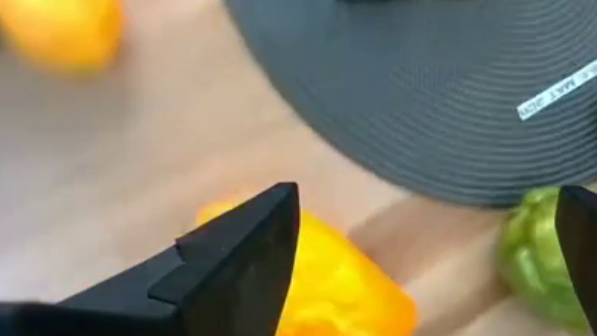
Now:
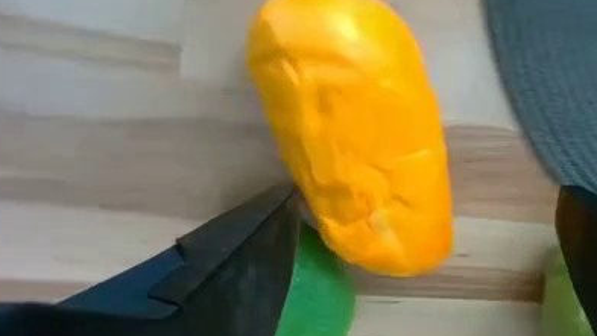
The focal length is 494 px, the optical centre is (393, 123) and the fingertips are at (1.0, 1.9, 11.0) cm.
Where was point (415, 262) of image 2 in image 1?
out of view
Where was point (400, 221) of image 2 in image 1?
[359, 320]
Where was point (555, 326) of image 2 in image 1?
[533, 298]
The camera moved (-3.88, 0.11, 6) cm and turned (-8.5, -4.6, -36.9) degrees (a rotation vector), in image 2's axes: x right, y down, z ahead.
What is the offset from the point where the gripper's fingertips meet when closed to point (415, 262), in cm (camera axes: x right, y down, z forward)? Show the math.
Same point in image 1: out of view, so can't triangulate
Depth ≈ 17.1 cm
Right of the camera = (x - centre x) · depth / focal length = (415 - 393) · 17.1 / 494 = 0.8 cm
Down from the camera = (y - centre y) · depth / focal length = (262 - 123) · 17.1 / 494 = 4.8 cm
Offset = (right, down, depth) - fingertips = (0.8, 4.8, 17.1) - (1.0, 1.9, 11.0) = (-0.2, 2.9, 6.1) cm
Between the fingers? no
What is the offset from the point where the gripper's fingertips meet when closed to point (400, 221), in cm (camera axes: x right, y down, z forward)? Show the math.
Same point in image 1: (359, 320)
Lens distortion: small
Corrected for the turn = (359, 320) rotated by (8.5, 4.6, 36.9) degrees = (313, 198)
Disparity in x = 313 - 400 = -87 px
Pixels from centre = 313 - 393 = -80 px
Depth = (focal length · move right - pixels from centre · move ahead) / disparity = (494 · (-3.88) - (-80) · 6) / (-87) = (-1916.72 - (-480)) / (-87) = -1436.72 / (-87) = 16.5 cm
Right of the camera = (x - centre x) · depth / focal length = (400 - 393) · 16.5 / 494 = 0.2 cm
Down from the camera = (y - centre y) · depth / focal length = (221 - 123) · 16.5 / 494 = 3.3 cm
Offset = (right, down, depth) - fingertips = (0.2, 3.3, 16.5) - (1.0, 1.9, 11.0) = (-0.8, 1.4, 5.5) cm
Between the fingers? no
